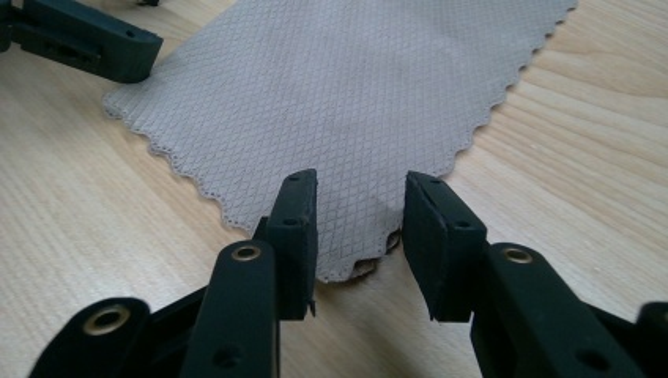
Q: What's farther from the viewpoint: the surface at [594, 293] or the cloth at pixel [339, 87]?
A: the cloth at pixel [339, 87]
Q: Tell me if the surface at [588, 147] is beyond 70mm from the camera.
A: yep
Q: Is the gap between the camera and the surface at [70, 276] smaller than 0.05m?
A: nope
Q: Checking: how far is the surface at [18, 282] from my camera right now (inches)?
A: 4.1in
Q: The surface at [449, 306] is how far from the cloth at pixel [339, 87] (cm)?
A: 9.8cm
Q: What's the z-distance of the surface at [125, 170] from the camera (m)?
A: 0.123m
